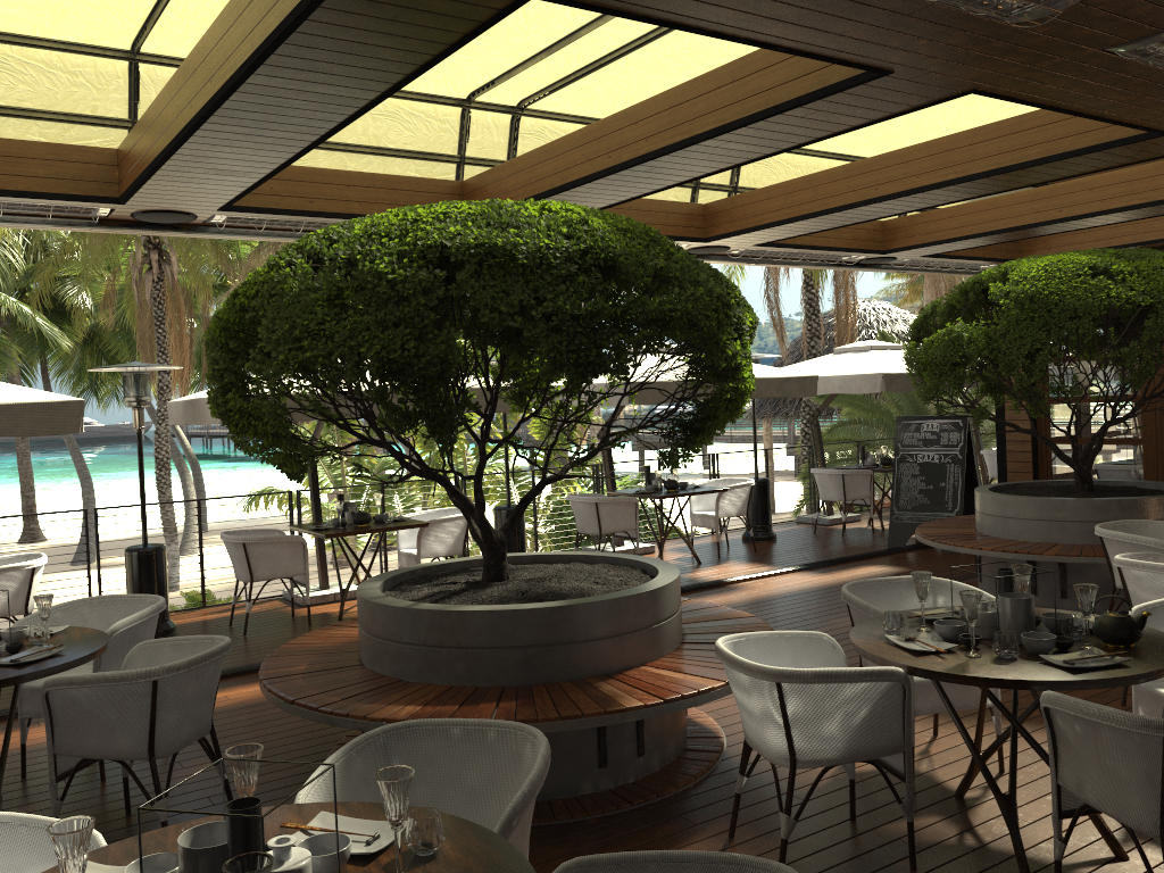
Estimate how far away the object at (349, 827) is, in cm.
229.9
